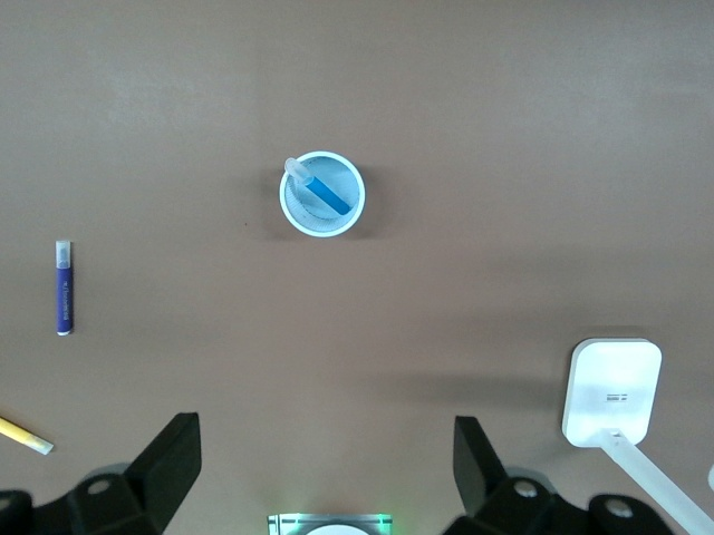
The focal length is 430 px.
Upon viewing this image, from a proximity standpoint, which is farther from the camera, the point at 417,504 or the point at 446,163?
the point at 417,504

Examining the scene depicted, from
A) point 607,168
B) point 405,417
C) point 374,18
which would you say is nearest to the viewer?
point 374,18

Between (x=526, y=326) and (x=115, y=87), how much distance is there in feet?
2.006

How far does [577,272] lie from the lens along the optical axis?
57.9cm

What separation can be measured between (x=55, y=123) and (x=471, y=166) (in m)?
0.520

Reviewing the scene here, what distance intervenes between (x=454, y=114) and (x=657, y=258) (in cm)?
33.7

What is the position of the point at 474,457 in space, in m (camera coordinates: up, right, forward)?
(-0.053, 0.032, 0.120)

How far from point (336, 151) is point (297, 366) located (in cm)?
30.0

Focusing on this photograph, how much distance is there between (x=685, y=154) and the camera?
1.775 ft

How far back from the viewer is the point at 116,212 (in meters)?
0.556

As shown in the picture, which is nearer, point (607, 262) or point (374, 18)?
point (374, 18)

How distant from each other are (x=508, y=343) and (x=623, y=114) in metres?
0.328

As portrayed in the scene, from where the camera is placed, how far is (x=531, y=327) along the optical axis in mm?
599

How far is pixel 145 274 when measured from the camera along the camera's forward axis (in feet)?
1.895

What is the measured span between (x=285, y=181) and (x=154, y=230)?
221 millimetres

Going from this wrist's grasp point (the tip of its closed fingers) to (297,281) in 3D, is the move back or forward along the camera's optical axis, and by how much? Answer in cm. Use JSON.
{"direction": "forward", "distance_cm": 41.7}

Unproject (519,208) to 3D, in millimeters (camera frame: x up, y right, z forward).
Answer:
(78, 207, 557)

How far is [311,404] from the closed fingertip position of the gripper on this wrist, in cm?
48.7

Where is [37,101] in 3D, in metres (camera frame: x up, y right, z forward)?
(0.204, -0.393, 0.522)

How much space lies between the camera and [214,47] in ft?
1.666

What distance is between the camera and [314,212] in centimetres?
55.0

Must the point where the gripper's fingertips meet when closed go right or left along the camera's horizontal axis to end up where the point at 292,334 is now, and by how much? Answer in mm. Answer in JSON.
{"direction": "left", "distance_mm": 82}

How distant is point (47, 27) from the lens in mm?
501

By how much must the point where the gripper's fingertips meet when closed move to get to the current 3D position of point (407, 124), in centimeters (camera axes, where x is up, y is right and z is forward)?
(23.8, 7.0, 36.7)

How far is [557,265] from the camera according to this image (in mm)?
577

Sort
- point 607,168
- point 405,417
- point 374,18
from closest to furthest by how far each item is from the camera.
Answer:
point 374,18 < point 607,168 < point 405,417
